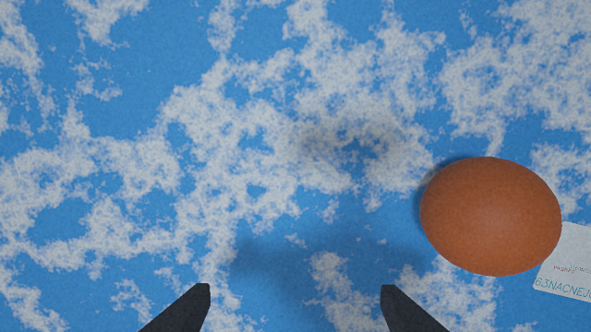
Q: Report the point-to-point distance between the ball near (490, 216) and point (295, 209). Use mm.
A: about 113 millimeters
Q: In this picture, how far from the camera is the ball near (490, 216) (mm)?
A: about 135 millimeters
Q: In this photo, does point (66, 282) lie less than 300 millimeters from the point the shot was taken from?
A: yes
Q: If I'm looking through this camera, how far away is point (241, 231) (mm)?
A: about 203 millimeters
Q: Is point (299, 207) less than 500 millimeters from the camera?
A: yes
